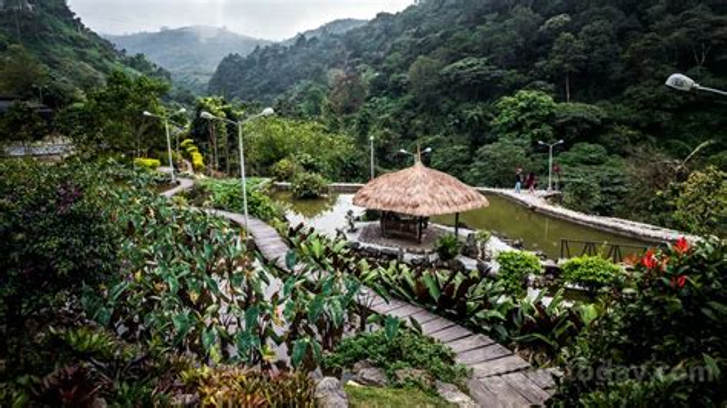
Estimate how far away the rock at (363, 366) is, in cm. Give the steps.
Edges: (351, 370), (371, 364)
Physical size ≈ 22.4 cm
Size in the image = √((371 - 351)² + (370 - 364)²) = 21 px
Focal length ≈ 460 px
Distance from the camera = focal length · physical size / size in the image = 460 · 22.4 / 21 = 490.7 cm
